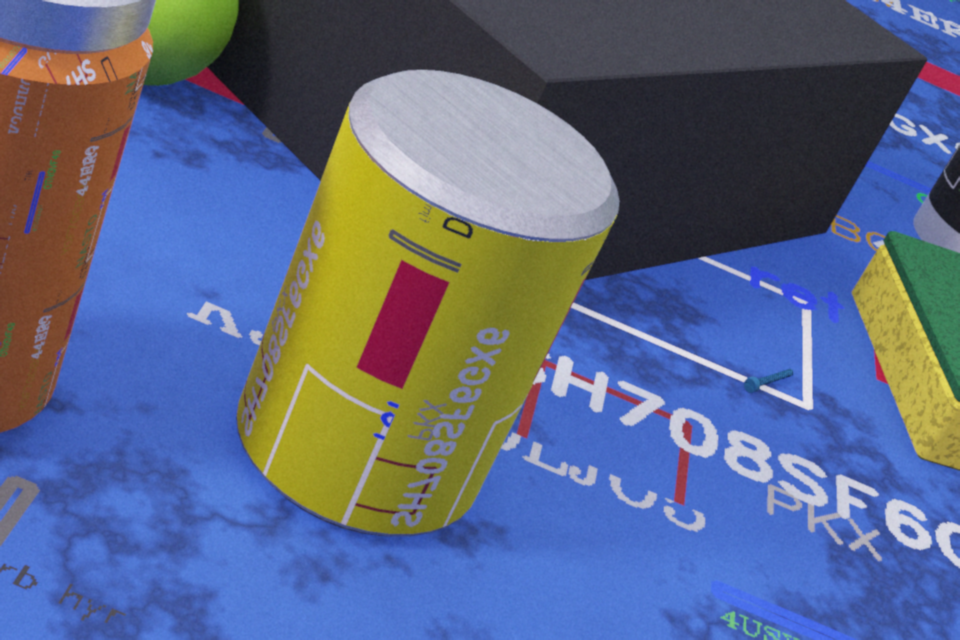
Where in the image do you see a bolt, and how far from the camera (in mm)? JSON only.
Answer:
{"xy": [756, 383], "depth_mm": 567}

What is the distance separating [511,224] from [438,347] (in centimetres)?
3.9

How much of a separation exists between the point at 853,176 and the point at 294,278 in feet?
1.144

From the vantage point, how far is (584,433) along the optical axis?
0.511 m

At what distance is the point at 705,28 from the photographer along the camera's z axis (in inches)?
23.03

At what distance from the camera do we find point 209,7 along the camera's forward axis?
0.557 metres

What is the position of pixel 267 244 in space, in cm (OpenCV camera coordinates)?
(-7.2, -2.5, 53.1)

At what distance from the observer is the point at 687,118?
56.2 centimetres

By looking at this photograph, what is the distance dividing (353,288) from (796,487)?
0.678 ft

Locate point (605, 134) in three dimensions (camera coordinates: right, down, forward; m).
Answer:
(0.043, -0.063, 0.534)

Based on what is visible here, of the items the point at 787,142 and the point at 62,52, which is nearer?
the point at 62,52

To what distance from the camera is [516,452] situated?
489 millimetres

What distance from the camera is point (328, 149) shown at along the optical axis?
0.571 m

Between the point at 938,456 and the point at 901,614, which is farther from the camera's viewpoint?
the point at 938,456

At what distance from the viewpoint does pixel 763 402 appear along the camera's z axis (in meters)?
0.568

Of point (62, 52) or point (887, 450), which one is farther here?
point (887, 450)

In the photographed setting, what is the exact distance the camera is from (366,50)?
0.549 meters

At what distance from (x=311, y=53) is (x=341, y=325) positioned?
199 millimetres
